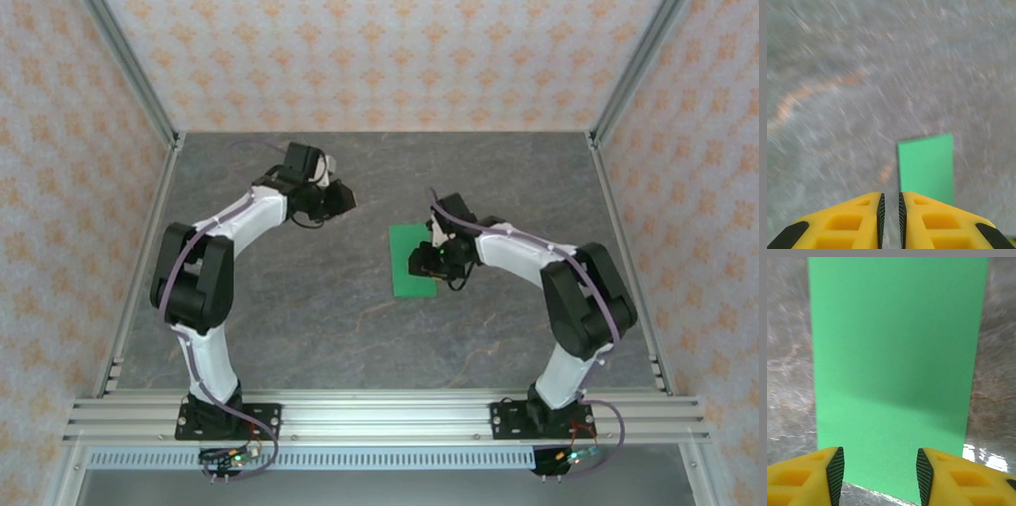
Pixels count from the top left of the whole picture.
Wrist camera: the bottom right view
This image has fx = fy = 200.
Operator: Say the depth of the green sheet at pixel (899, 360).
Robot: 11.1 centimetres
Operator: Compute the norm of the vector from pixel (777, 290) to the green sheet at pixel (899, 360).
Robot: 9.9 centimetres
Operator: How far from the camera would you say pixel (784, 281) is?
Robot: 12.9 centimetres
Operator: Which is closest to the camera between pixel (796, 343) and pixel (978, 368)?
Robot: pixel (978, 368)
